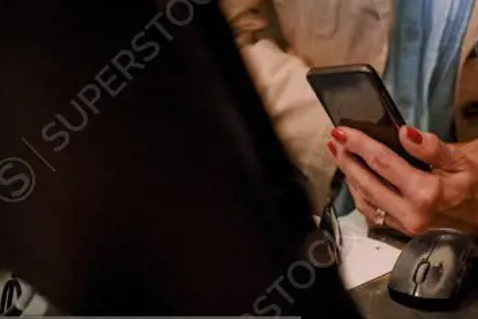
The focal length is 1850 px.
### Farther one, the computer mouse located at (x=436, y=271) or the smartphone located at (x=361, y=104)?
smartphone

